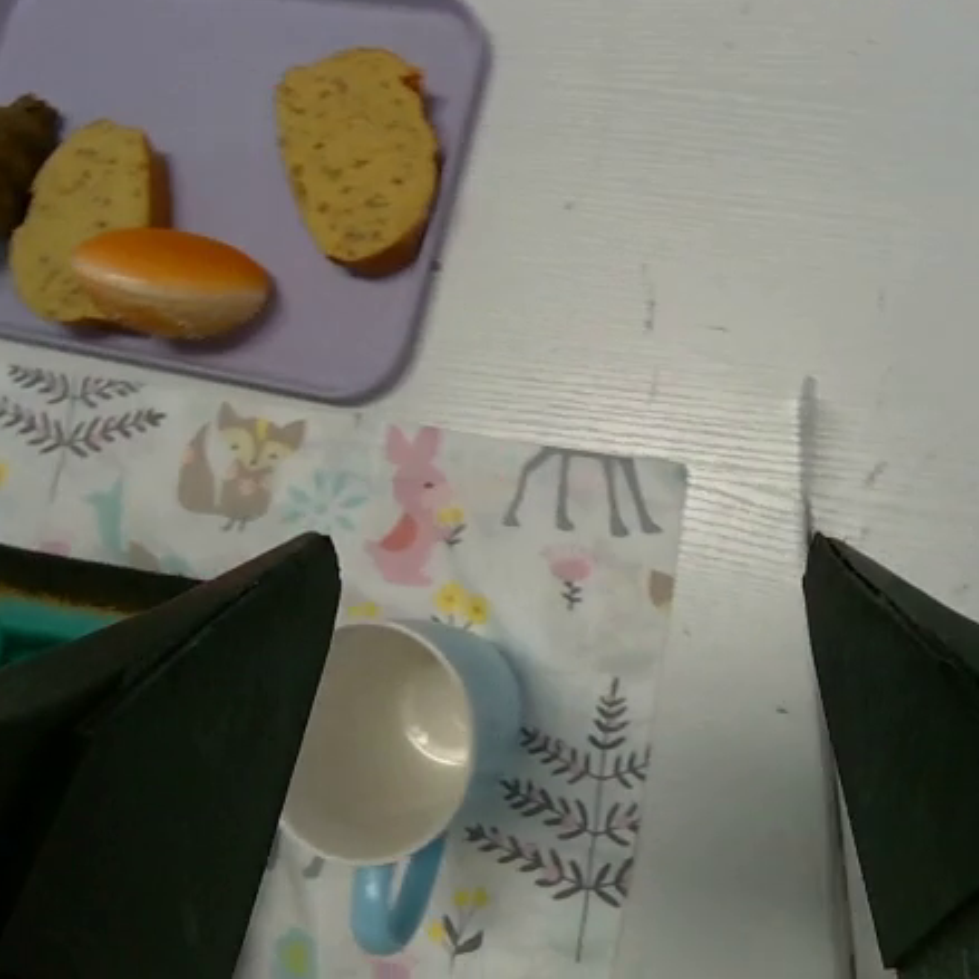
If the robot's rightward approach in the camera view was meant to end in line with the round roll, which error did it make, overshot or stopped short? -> overshot
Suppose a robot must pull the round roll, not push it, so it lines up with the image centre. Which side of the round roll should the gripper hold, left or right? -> right
